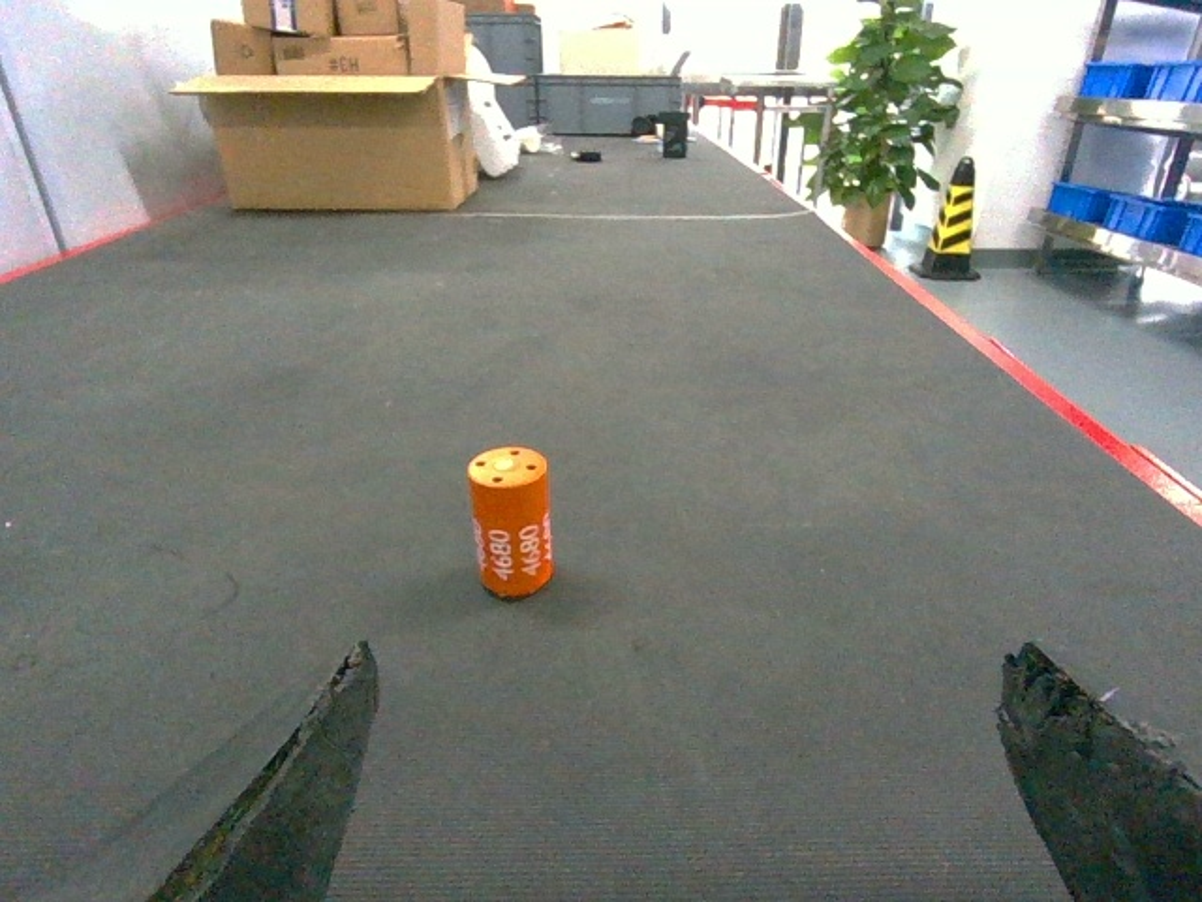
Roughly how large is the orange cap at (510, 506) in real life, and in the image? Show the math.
Real size ≈ 8.6 cm
Opposite edges: (505, 448), (520, 596)
Size in the image = √((520 − 505)² + (596 − 448)²) = 149 px
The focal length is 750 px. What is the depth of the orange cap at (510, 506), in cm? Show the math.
Depth = focal length × real size ÷ size in the image = 750 × 8.6 ÷ 149 = 43.3 cm
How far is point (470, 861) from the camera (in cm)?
30.3
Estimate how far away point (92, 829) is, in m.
0.315
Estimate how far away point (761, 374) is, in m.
0.755
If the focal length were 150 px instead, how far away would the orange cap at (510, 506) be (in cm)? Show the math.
Depth = focal length × real size ÷ size in the image = 150 × 8.6 ÷ 149 = 8.7 cm
